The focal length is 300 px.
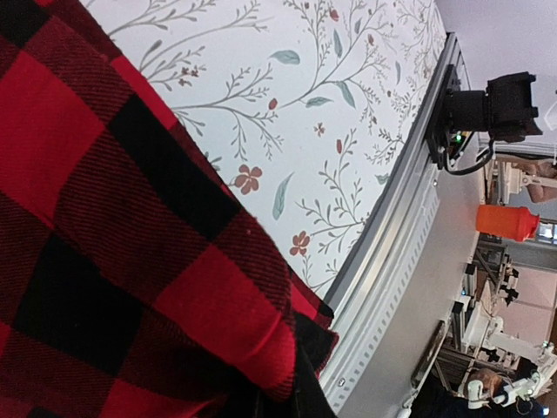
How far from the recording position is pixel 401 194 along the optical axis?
0.302 m

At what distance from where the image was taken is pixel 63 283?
8.0 cm

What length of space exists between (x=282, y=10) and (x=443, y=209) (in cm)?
38.4

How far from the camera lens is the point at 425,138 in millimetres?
333

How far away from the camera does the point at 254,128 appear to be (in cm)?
16.5

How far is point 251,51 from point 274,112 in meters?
0.040

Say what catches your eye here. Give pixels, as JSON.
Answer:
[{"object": "check cloth", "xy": [130, 219]}]

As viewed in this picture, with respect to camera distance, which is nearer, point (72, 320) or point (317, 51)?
point (72, 320)

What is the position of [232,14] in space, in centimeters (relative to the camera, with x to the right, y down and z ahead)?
(-2.4, -10.9, 14.4)

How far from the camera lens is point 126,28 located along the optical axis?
0.108 metres

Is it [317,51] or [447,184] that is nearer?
[317,51]

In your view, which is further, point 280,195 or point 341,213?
point 341,213

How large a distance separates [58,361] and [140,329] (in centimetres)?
3.7

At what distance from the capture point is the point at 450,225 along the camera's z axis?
0.459m

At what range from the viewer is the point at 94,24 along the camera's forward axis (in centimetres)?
9.0

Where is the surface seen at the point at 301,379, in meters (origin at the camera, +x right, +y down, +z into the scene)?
(0.007, 0.046, 0.068)

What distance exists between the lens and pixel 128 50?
0.112 metres

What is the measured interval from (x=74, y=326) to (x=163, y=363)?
0.112ft
